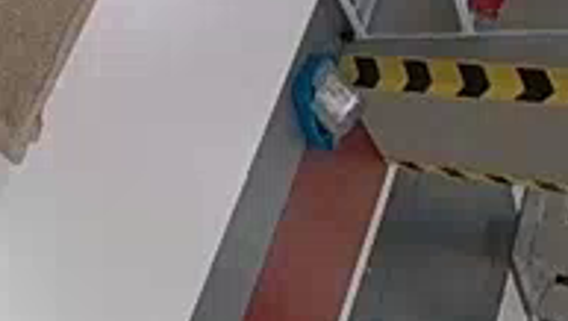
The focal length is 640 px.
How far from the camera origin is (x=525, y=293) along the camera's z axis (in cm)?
743.7

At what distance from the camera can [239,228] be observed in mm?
2092

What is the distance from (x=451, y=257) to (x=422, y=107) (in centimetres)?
226.5

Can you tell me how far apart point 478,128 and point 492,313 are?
4.027m

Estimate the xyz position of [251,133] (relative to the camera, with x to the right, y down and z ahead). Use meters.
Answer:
(-0.028, -0.021, 0.518)

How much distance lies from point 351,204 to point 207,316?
3.550 ft

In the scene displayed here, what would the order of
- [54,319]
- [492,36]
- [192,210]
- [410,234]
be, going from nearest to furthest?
1. [54,319]
2. [192,210]
3. [492,36]
4. [410,234]

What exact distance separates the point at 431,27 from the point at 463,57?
17.4 centimetres

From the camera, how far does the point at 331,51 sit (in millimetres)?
2454

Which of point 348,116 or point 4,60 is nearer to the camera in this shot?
point 4,60

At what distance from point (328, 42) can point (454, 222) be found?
2.461 meters

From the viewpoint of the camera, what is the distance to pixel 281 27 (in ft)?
1.750

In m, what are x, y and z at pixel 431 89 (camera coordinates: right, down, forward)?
(0.505, -0.251, 2.376)

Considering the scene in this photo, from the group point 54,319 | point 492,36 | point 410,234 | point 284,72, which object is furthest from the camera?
point 410,234

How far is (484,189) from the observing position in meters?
5.104

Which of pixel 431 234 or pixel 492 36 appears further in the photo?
pixel 431 234

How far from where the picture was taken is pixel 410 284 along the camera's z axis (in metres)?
3.850

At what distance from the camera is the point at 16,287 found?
1.078 ft

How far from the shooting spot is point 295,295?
253.6cm

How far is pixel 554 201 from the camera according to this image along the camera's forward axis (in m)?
7.057

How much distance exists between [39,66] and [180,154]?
5.73 inches

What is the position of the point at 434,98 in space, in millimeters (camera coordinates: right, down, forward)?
(530, -227, 2450)

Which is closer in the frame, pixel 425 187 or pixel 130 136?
pixel 130 136
